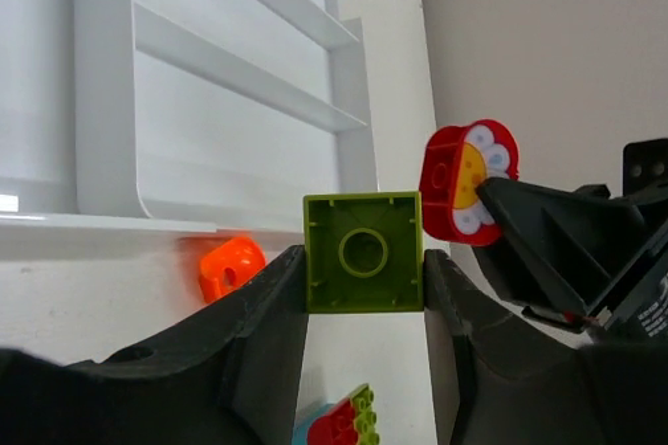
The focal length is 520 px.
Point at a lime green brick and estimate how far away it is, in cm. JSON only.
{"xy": [363, 252], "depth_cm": 14.6}
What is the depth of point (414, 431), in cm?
55.6
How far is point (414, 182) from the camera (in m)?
0.668
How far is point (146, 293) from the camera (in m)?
0.259
